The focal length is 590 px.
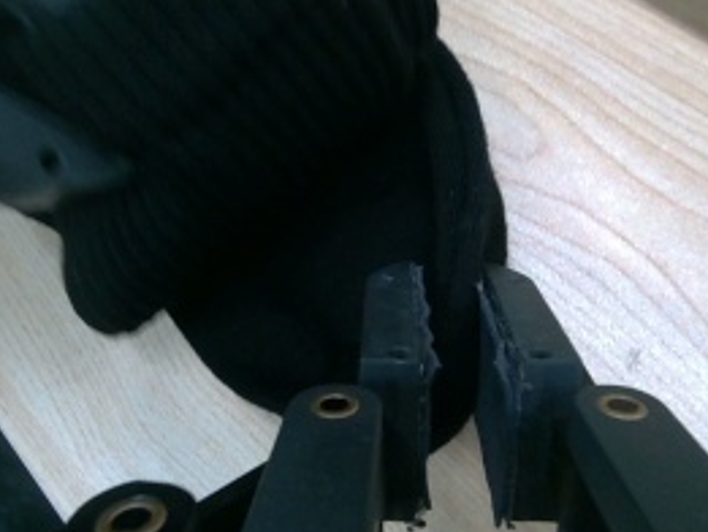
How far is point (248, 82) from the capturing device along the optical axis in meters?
0.083

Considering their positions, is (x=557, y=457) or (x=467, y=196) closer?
(x=557, y=457)

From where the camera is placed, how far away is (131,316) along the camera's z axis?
0.101 metres

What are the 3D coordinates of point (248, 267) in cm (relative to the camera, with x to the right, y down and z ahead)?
(-1.9, 0.0, 11.1)

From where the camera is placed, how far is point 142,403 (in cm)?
13.6

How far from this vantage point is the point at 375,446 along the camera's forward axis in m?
0.061

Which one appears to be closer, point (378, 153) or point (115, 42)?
point (115, 42)

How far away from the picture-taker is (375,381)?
0.073 m

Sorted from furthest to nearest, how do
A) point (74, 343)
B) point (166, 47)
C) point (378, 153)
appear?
point (74, 343)
point (378, 153)
point (166, 47)

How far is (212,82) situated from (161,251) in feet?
0.087

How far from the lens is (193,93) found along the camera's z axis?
8.1 cm

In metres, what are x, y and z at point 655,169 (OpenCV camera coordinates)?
(0.064, -0.020, 0.121)

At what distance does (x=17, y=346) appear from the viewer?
0.149 metres

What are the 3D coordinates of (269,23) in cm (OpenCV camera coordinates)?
(-1.3, -3.7, 9.2)

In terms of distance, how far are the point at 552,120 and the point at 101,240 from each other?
95 millimetres

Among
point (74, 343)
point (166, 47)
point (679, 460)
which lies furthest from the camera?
point (74, 343)

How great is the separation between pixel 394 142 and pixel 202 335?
0.051 m

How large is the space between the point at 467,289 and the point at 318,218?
0.103ft

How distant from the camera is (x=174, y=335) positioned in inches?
5.45

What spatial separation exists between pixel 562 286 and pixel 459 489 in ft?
0.151

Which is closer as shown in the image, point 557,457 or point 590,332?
point 557,457

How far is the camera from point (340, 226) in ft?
0.349

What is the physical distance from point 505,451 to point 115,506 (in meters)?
0.045
